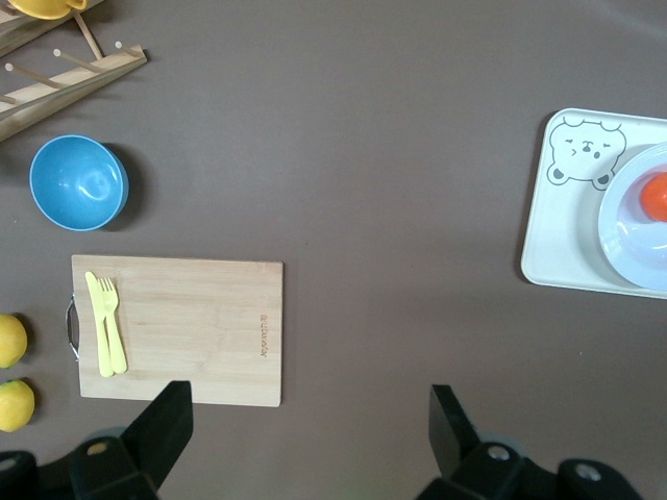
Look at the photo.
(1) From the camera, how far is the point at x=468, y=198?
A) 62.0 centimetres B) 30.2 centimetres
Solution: A
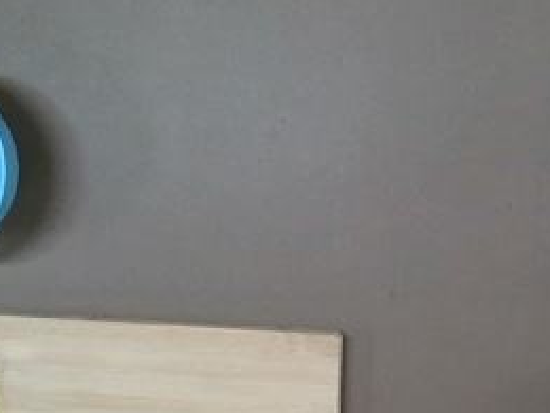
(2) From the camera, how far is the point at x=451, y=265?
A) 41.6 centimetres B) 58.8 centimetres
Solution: B
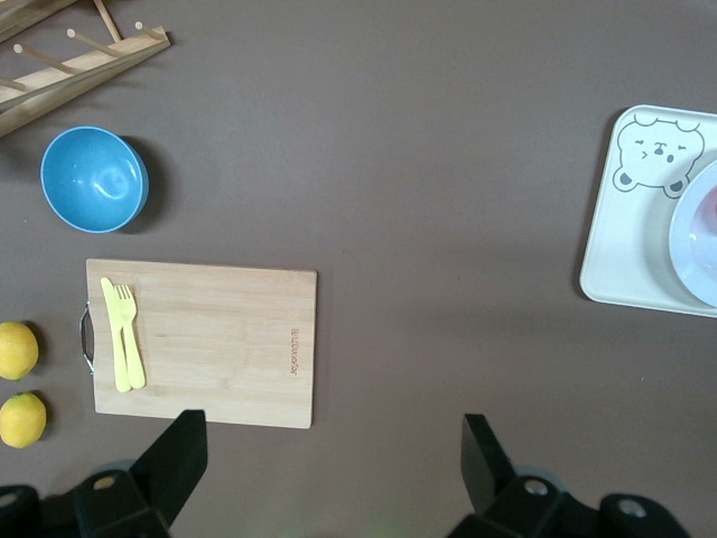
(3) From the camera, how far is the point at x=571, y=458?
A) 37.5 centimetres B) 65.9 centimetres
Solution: B
